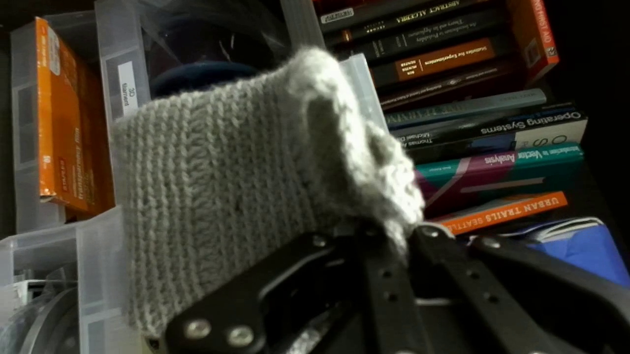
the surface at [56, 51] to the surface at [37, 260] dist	0.248 m
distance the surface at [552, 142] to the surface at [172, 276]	0.403 m
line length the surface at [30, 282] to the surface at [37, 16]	0.337 m
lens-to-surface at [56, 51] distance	0.429 m
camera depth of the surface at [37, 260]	0.344 m
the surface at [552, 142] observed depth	0.388 m
